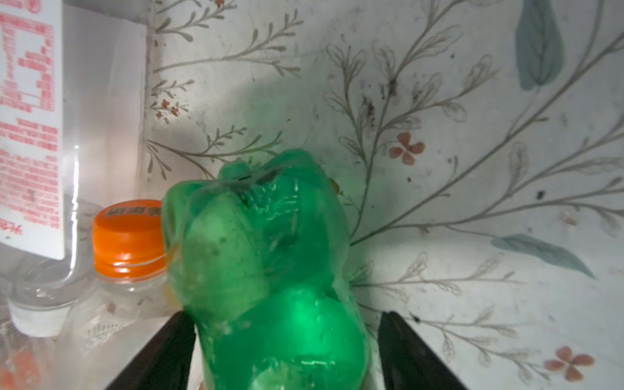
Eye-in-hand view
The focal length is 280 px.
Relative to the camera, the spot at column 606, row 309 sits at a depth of 0.117 meters.
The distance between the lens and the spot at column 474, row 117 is 0.105 meters.
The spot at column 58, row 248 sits 0.103 meters from the camera.
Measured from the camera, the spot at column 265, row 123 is 0.118 meters away.
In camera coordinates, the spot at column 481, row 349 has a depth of 0.131 meters.
